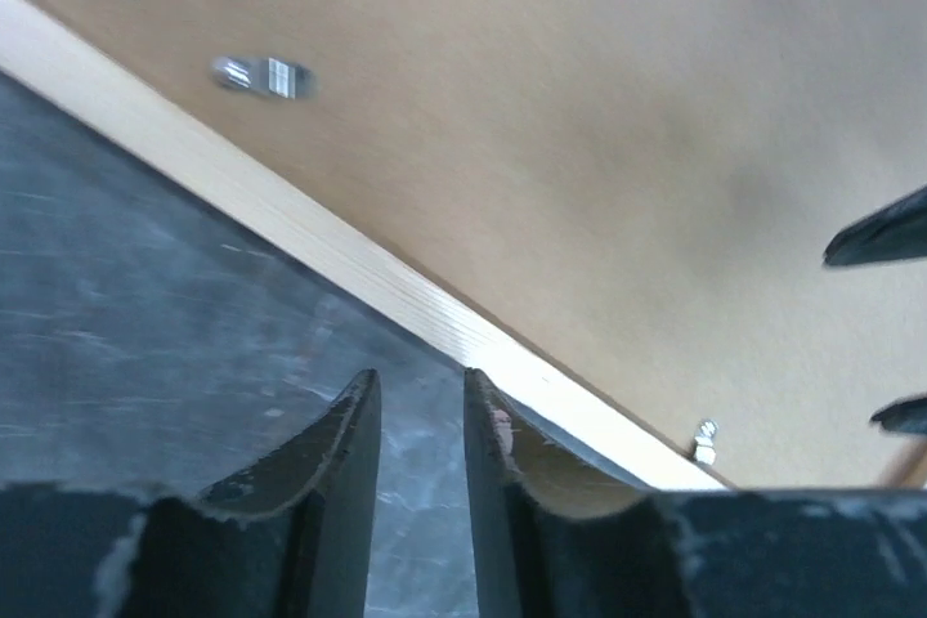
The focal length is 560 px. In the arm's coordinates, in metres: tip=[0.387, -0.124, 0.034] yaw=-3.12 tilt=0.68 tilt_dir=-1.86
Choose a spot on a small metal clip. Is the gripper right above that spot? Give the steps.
Small metal clip: at (264, 76)
Spot straight below the gripper: (400, 351)
Offset right in the picture: about -0.034 m
Offset up in the picture: about 0.077 m
Picture right, in the arm's axes = (cos(yaw), sin(yaw)) = (cos(-3.12), sin(-3.12)) = (-1.000, -0.022)
Picture up, in the arm's axes = (-sin(yaw), cos(yaw)) = (0.022, -1.000)
Move = offset right * picture right + offset up * picture up = -0.034 * (-1.000, -0.022) + 0.077 * (0.022, -1.000) = (0.036, -0.076) m
Target = tip + move = (0.387, -0.124) + (0.036, -0.076) = (0.423, -0.200) m
Distance to move = sqrt(0.036^2 + (-0.076)^2) = 0.084 m
Lined up (within 0.02 m)? 0.084 >= 0.02, so no
